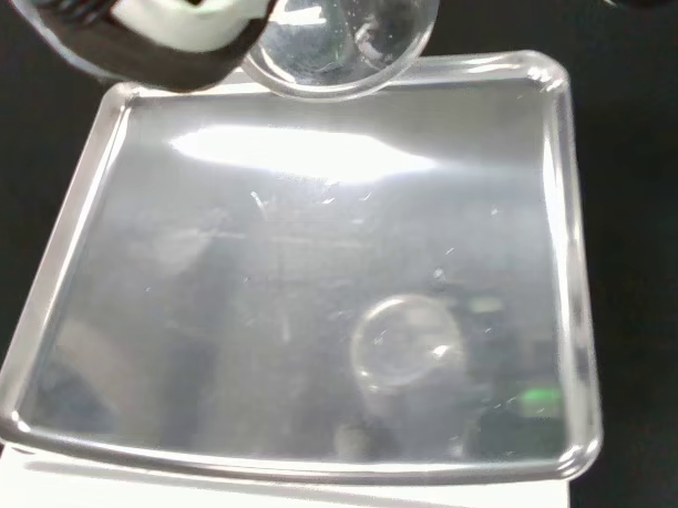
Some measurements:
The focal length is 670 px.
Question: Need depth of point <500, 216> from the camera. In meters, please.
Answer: About 0.229 meters

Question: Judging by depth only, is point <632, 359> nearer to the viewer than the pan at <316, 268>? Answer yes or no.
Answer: Yes

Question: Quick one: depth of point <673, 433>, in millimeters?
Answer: About 190 millimeters

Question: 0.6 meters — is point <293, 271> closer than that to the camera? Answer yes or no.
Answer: Yes

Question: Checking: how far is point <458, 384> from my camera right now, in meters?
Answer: About 0.201 meters

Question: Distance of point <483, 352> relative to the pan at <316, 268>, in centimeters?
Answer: About 6.3 centimeters

